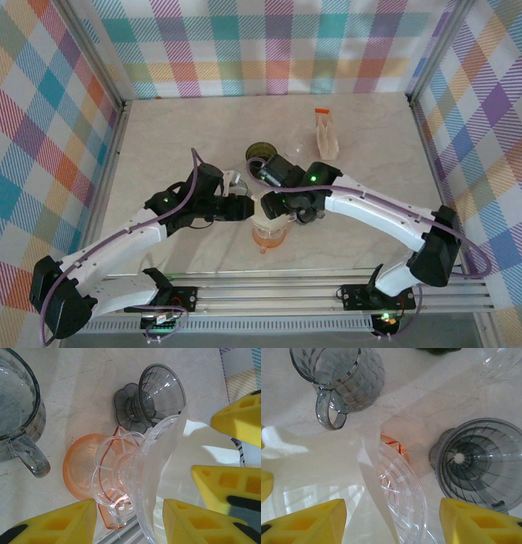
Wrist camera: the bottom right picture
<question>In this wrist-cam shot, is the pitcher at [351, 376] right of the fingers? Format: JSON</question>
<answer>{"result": false}</answer>
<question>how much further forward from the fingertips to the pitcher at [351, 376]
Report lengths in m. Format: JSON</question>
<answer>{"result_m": 0.119}</answer>
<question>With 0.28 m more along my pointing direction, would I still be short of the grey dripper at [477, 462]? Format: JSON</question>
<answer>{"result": false}</answer>
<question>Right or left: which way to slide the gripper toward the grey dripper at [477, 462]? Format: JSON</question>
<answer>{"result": "right"}</answer>
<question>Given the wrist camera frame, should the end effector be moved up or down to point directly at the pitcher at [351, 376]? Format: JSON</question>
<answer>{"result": "up"}</answer>
